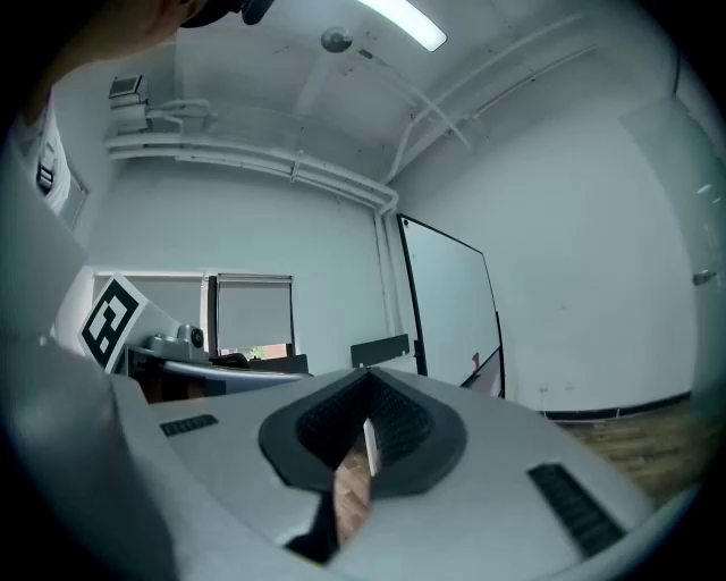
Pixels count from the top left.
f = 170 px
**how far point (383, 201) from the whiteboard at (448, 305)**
1.83 meters.

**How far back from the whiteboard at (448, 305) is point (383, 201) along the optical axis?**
1.34 meters.

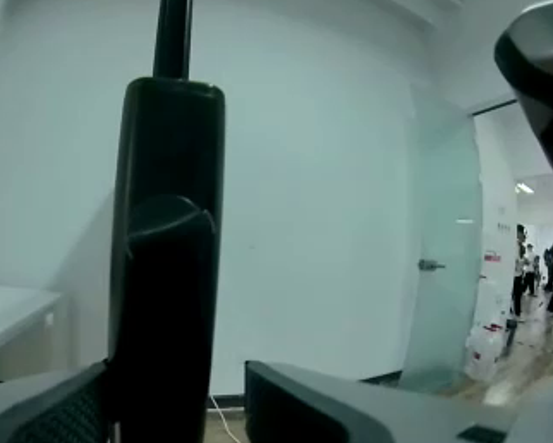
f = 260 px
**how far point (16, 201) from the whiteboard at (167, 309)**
1.51 meters.

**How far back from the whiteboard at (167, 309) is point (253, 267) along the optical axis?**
1.43 meters.

